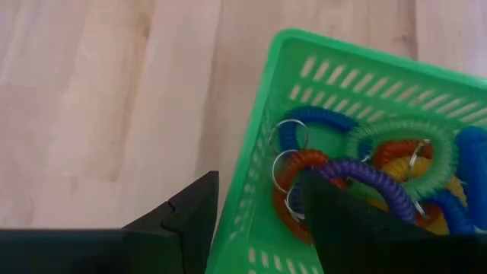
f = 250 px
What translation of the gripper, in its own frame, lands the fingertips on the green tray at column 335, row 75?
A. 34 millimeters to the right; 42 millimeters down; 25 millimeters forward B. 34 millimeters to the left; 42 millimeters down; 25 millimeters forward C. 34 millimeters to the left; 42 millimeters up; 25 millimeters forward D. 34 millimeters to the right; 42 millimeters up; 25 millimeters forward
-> D.
